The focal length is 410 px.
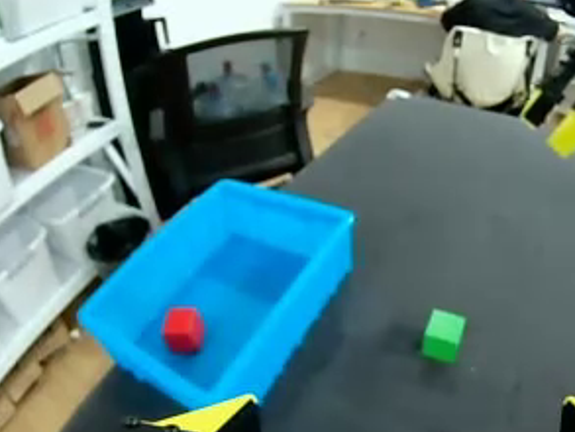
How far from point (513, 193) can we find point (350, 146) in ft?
0.897

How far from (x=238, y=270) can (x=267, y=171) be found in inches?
35.52

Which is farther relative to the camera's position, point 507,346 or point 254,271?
point 254,271

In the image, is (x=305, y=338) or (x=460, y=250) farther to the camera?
(x=460, y=250)

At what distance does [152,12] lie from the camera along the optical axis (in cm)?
178.5

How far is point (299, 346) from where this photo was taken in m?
0.361

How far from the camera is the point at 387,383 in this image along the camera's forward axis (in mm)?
315

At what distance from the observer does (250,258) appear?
0.464 meters

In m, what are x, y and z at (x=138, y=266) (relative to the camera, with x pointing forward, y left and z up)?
(0.380, 0.146, -0.044)

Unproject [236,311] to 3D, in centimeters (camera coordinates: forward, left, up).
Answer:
(40.4, 5.3, -9.2)

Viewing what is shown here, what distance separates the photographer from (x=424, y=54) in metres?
2.856

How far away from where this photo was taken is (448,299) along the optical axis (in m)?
0.382

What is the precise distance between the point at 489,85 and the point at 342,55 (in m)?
1.752

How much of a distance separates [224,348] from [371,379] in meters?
0.138

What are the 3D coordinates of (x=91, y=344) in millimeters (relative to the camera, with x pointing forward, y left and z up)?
(1327, 734, -424)

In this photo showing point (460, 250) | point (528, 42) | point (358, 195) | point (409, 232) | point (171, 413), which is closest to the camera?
point (171, 413)

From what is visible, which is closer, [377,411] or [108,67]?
[377,411]

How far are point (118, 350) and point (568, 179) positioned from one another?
640 millimetres

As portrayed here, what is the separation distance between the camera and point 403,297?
0.392 metres

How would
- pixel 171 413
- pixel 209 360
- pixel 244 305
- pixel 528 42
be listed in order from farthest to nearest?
1. pixel 528 42
2. pixel 244 305
3. pixel 209 360
4. pixel 171 413

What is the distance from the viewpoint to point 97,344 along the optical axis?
4.330 ft

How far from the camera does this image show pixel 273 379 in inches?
12.95

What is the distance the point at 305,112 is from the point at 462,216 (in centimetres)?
93.1
